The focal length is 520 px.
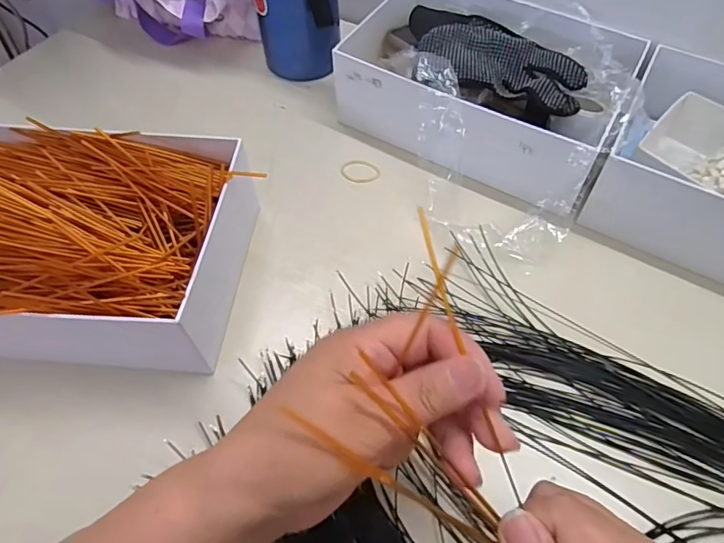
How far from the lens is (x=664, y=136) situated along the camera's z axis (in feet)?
1.452

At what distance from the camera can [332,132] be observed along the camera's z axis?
479 millimetres

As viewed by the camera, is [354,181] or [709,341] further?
[354,181]

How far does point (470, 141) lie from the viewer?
386 mm

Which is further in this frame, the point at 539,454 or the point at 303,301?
the point at 303,301

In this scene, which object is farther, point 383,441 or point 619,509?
point 619,509

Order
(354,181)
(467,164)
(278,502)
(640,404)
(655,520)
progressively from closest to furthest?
(278,502) < (655,520) < (640,404) < (467,164) < (354,181)

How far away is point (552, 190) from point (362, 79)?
181 millimetres

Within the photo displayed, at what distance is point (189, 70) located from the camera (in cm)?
52.8

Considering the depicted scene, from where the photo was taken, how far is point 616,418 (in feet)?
1.098

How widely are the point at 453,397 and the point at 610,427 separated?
6.24 inches

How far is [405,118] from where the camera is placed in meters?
0.406

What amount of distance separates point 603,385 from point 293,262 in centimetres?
23.8

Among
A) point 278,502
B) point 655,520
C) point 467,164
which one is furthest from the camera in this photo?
point 467,164

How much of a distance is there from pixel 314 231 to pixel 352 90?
5.08 inches

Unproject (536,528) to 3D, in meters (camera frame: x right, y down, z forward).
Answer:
(0.072, 0.104, 0.221)

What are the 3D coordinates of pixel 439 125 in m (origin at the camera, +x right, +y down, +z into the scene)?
(0.060, -0.113, 0.386)

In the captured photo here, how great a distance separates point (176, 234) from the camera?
365mm

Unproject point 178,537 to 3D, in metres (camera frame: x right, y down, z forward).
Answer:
(-0.074, 0.107, 0.226)

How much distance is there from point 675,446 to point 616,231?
0.531ft

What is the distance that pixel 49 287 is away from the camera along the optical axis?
12.45 inches

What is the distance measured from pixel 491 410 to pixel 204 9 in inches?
17.89

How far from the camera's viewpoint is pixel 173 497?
0.761 feet
